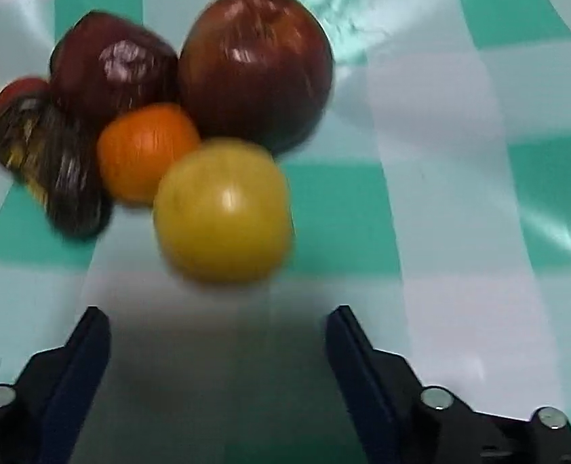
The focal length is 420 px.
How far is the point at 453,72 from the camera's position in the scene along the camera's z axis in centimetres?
17.2

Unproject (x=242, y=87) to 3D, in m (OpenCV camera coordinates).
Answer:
(-0.014, -0.050, 0.139)

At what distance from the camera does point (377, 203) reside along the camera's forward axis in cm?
16.1

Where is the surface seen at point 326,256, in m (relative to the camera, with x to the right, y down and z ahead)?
(0.015, 0.009, 0.148)

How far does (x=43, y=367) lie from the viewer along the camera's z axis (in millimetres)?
78

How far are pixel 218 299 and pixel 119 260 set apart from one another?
0.041 metres

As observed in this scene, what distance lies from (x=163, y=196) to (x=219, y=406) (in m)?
0.065

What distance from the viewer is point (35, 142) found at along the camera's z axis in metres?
0.141

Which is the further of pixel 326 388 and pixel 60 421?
pixel 326 388

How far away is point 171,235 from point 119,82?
77 millimetres

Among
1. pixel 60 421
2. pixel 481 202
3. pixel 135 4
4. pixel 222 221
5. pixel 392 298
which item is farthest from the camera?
pixel 135 4

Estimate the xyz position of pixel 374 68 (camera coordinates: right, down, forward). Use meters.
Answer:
(0.045, -0.078, 0.189)

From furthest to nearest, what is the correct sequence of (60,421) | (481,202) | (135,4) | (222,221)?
(135,4) > (481,202) > (222,221) > (60,421)

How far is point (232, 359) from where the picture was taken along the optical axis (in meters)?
0.125

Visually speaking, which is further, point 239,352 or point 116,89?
point 116,89

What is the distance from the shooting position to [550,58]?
15.4 cm

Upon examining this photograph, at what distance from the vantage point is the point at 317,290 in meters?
0.140

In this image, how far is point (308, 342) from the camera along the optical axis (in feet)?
0.423

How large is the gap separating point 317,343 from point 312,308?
12mm

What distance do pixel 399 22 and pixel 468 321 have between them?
0.146 meters

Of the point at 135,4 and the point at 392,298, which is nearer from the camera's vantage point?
the point at 392,298

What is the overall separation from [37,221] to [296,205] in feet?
0.357

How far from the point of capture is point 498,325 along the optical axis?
0.131 metres
